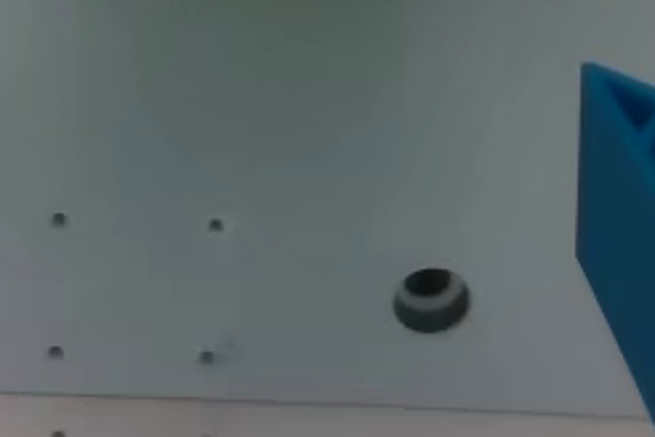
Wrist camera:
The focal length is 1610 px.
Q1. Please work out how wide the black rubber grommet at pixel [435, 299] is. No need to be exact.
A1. About 18 mm.

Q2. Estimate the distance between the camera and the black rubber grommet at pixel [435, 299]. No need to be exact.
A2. Looks like 387 mm.

